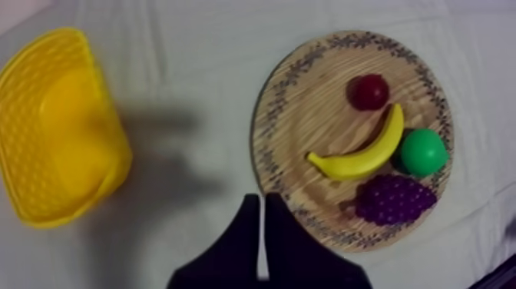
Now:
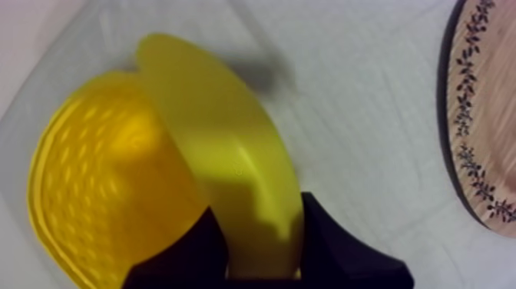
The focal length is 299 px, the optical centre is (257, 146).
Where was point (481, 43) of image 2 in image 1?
[300, 80]
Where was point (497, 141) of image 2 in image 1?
[300, 154]
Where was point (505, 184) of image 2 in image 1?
[304, 191]
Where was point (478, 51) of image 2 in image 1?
[295, 85]
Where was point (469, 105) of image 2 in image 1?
[275, 118]
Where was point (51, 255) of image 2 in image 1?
out of view
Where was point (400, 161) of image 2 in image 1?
[216, 145]
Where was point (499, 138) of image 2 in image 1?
[303, 152]
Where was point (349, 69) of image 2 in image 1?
[199, 77]
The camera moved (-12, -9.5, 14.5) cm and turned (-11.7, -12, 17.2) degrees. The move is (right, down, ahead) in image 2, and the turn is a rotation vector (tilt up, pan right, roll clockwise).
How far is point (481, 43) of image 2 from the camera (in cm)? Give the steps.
Same point in image 1: (300, 80)
Lens distortion: too large to triangulate
Depth ≈ 21.3 cm
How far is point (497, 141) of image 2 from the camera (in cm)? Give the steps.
Same point in image 1: (300, 154)
Lens distortion: too large to triangulate
Depth ≈ 23.5 cm
